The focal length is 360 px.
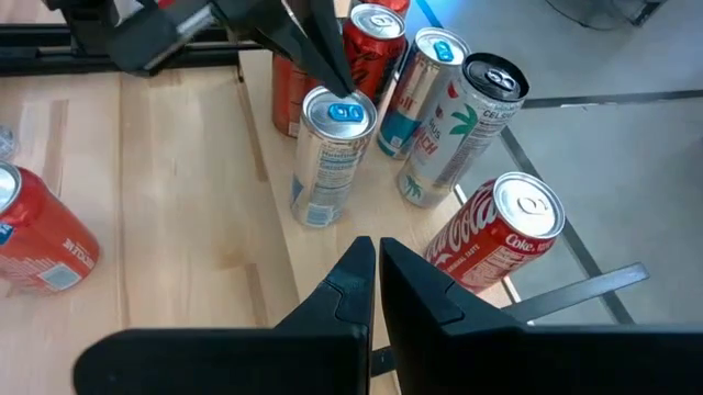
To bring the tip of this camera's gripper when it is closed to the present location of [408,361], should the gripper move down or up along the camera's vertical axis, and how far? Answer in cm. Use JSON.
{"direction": "down", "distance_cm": 1.7}

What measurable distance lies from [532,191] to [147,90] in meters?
0.453

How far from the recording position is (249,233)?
376 millimetres

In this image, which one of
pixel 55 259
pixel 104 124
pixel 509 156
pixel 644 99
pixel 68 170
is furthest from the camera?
pixel 644 99

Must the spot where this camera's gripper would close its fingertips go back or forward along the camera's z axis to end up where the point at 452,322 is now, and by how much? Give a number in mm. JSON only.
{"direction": "back", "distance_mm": 50}

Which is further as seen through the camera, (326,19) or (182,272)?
(182,272)

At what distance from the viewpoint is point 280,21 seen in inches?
7.50

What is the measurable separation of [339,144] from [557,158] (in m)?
1.822

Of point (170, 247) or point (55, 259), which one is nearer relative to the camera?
point (55, 259)

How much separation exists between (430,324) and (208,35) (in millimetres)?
544

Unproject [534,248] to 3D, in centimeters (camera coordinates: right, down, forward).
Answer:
(12.6, 3.7, 24.1)

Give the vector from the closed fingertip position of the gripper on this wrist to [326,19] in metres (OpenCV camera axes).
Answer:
(-0.023, -0.117, 0.091)

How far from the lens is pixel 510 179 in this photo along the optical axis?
10.21 inches

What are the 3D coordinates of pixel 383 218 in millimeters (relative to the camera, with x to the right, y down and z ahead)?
(36, 25, 362)

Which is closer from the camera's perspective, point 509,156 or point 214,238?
point 214,238

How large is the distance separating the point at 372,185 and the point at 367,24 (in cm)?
15.7

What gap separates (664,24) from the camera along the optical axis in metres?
2.786

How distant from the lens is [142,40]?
0.546 feet

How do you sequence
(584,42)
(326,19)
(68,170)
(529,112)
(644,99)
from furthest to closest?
1. (584,42)
2. (644,99)
3. (529,112)
4. (68,170)
5. (326,19)

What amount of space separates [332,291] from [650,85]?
3038 millimetres

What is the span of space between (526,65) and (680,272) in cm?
132.4

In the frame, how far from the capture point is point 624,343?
0.034 m

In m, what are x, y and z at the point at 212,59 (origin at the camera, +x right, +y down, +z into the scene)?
(-0.186, -0.184, 0.487)

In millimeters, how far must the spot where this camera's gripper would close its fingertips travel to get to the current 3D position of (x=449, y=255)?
200

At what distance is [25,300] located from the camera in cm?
30.4

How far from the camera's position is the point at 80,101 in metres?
0.423

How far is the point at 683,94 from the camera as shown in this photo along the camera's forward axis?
7.494 feet
